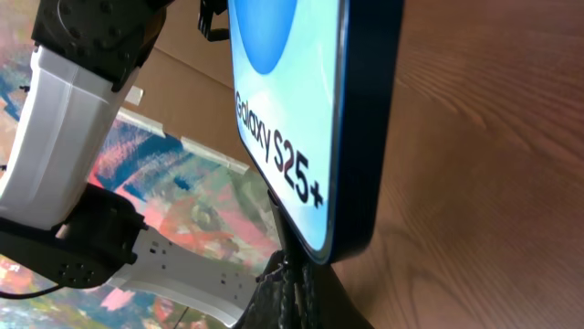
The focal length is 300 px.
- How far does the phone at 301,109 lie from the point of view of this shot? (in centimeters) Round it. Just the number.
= 5
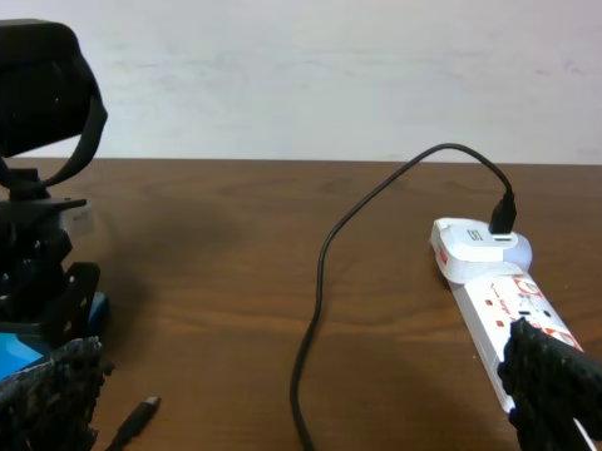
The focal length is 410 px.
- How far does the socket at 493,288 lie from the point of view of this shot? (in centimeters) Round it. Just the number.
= 31
